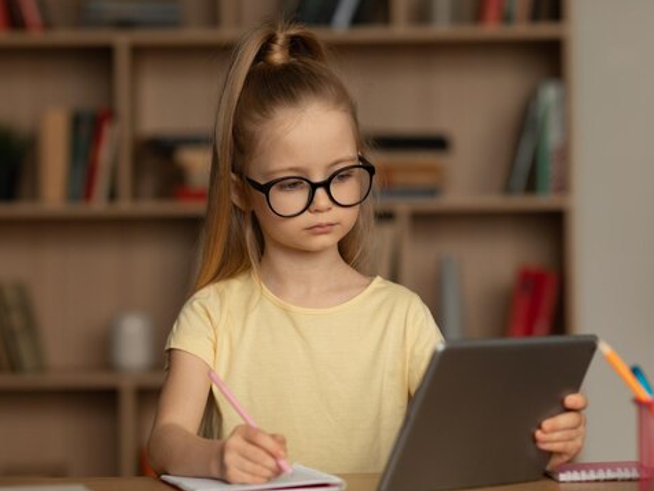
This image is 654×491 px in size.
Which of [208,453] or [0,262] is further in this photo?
[0,262]

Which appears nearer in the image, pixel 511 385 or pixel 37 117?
pixel 511 385

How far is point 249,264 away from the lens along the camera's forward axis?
183 cm

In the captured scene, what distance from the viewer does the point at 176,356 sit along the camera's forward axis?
5.57ft

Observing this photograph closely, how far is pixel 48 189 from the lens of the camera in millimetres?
3853

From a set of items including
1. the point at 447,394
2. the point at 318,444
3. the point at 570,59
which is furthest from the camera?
the point at 570,59

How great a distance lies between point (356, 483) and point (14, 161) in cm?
274

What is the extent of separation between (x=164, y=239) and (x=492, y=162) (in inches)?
38.6

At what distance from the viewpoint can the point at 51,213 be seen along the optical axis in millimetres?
3816

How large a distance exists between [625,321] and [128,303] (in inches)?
56.9

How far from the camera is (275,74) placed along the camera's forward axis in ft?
5.84

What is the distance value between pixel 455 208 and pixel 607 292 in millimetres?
560

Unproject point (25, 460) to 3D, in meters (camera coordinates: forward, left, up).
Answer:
(4.04, 0.88, -0.62)

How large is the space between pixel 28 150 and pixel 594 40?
1.66 meters

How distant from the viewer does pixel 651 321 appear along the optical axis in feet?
13.0

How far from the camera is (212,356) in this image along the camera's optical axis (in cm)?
173

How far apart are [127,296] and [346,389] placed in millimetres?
2381

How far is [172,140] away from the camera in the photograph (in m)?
3.87

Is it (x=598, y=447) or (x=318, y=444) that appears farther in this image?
(x=598, y=447)

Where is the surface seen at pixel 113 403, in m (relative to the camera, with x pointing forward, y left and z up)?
(4.04, 0.62, -0.46)

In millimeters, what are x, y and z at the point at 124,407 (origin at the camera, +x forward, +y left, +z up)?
(3819, 558, -446)

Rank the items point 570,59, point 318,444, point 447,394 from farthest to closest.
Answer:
point 570,59 → point 318,444 → point 447,394

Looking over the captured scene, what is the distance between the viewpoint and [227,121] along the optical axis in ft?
5.81
